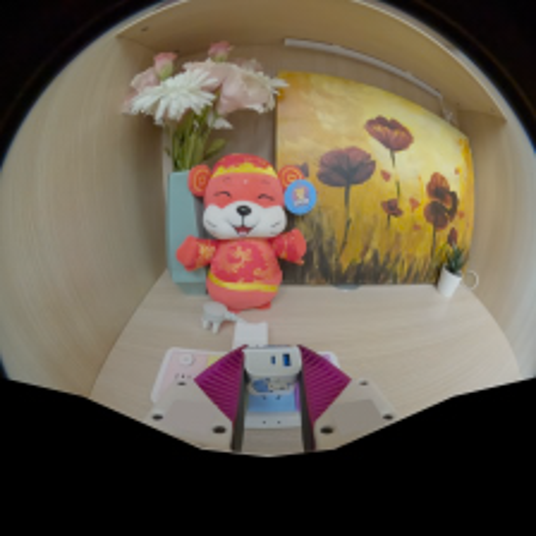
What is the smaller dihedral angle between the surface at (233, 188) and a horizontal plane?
About 57 degrees.

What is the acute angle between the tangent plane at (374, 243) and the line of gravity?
About 11 degrees.

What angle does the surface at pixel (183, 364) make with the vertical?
About 84 degrees.

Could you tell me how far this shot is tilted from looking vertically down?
About 60 degrees.

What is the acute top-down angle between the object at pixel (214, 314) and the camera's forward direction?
About 60 degrees.

